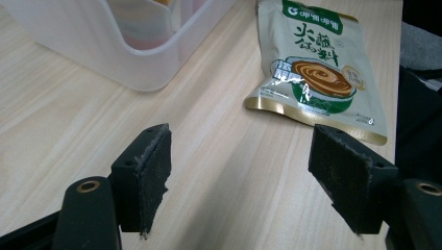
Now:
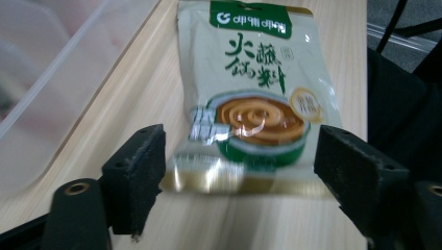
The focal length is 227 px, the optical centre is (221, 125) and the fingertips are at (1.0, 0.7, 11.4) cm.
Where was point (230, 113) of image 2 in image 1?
[300, 68]
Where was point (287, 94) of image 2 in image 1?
[339, 67]
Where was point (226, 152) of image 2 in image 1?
[297, 91]
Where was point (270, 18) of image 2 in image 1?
[327, 17]
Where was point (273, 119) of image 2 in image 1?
[330, 79]
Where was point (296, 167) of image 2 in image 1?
[344, 114]
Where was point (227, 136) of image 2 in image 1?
[299, 81]
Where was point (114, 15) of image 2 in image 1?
out of view
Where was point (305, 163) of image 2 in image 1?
[351, 113]
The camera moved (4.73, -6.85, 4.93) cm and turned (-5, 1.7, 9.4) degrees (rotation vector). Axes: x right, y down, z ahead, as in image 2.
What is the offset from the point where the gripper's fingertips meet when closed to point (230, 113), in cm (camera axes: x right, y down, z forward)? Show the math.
In image 1: (300, 68)
Lens distortion: small
With the camera's turn undone = (300, 68) rotated by (5, -1.7, -9.4) degrees = (283, 35)
Disparity in y = 35 - 113 = -78 px
Pixels from centre = 35 - 125 = -90 px
Depth = (focal length · move down - pixels from centre · move ahead) / disparity = (227 · (-6.85) - (-90) · 4.93) / (-78) = (-1554.95 - (-443.7)) / (-78) = -1111.25 / (-78) = 14.2 cm
Right of the camera = (x - centre x) · depth / focal length = (230 - 221) · 14.2 / 227 = 0.6 cm
Down from the camera = (y - centre y) · depth / focal length = (113 - 125) · 14.2 / 227 = -0.8 cm
From the fingertips = (right, down, depth) - fingertips = (0.6, -0.8, 14.2) - (1.0, 0.7, 11.4) = (-0.4, -1.5, 2.8) cm
Is that point where the fingertips would close? no
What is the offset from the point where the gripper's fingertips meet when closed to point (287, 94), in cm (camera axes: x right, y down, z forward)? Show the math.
In image 1: (339, 67)
Lens distortion: small
With the camera's turn undone = (339, 67) rotated by (5, -1.7, -9.4) degrees = (321, 28)
Disparity in y = 28 - 94 = -66 px
Pixels from centre = 28 - 125 = -97 px
Depth = (focal length · move down - pixels from centre · move ahead) / disparity = (227 · (-6.85) - (-97) · 4.93) / (-66) = (-1554.95 - (-478.21)) / (-66) = -1076.74 / (-66) = 16.3 cm
Right of the camera = (x - centre x) · depth / focal length = (287 - 221) · 16.3 / 227 = 4.7 cm
Down from the camera = (y - centre y) · depth / focal length = (94 - 125) · 16.3 / 227 = -2.2 cm
From the fingertips = (right, down, depth) - fingertips = (4.7, -2.2, 16.3) - (1.0, 0.7, 11.4) = (3.7, -2.9, 4.9) cm
Is that point where the fingertips would close? no
